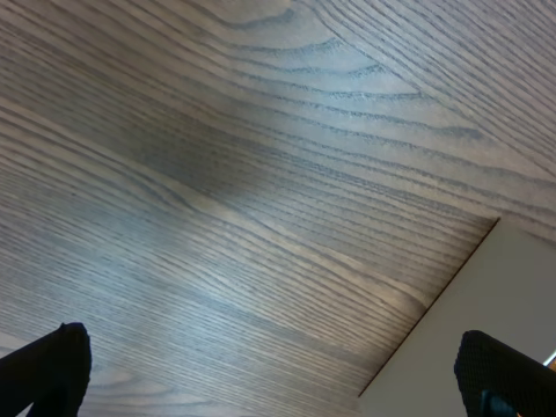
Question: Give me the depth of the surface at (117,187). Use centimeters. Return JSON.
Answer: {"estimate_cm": 23.7}

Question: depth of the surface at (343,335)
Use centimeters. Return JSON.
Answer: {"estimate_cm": 29.8}

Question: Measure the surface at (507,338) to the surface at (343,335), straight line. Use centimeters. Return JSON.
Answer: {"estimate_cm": 11.6}

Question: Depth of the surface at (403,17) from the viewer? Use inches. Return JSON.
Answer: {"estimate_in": 8.6}

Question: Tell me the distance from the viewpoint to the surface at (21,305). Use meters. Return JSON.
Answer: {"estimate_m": 0.259}

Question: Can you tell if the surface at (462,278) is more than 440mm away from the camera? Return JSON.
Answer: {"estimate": false}

